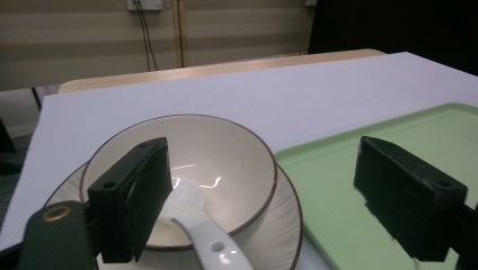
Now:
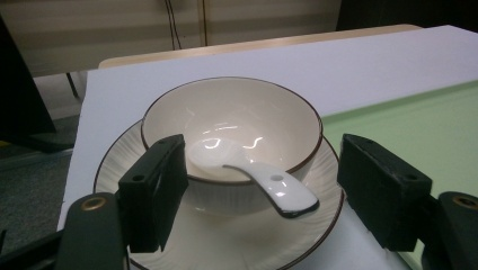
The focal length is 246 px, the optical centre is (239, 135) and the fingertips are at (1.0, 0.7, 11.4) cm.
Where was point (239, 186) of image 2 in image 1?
[181, 251]
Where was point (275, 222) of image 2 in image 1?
out of view
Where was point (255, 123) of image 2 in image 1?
[215, 161]
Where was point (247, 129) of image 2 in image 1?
[207, 168]
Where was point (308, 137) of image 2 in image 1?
[263, 181]
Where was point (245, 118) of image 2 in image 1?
[205, 156]
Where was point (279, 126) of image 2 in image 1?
[237, 165]
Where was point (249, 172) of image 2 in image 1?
[191, 234]
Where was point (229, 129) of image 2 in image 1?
[189, 168]
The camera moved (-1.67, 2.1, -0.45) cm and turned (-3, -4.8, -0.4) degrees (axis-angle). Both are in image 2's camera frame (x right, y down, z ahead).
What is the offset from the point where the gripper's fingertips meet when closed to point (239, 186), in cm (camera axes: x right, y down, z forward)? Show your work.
Match in image 1: (181, 251)
Lens distortion: small
With the camera's turn undone = (181, 251) rotated by (3, 4.8, 0.4) degrees = (203, 234)
Parallax in y = 234 - 186 = 48 px
Pixels from centre = 234 - 135 = 99 px
Depth = (focal length * move down - pixels from centre * move ahead) / parallax = (246 * 2.1 - 99 * (-0.45)) / 48 = (516.6 - (-44.55)) / 48 = 561.15 / 48 = 11.7 cm
Right of the camera = (x - centre x) * depth / focal length = (239 - 239) * 11.7 / 246 = 0.0 cm
Down from the camera = (y - centre y) * depth / focal length = (186 - 135) * 11.7 / 246 = 2.4 cm
Offset = (right, down, depth) - fingertips = (0.0, 2.4, 11.7) - (1.0, 0.7, 11.4) = (-1.0, 1.7, 0.3) cm
Would closing now pinch that exact spot? maybe
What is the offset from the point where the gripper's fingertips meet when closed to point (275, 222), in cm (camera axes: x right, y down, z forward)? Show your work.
Match in image 1: out of view, so can't triangulate
Estimated depth ~ 17.2 cm
Right of the camera = (x - centre x) * depth / focal length = (275 - 239) * 17.2 / 246 = 2.5 cm
Down from the camera = (y - centre y) * depth / focal length = (222 - 135) * 17.2 / 246 = 6.1 cm
Offset = (right, down, depth) - fingertips = (2.5, 6.1, 17.2) - (1.0, 0.7, 11.4) = (1.5, 5.4, 5.8) cm
Would closing now pinch that exact spot? no
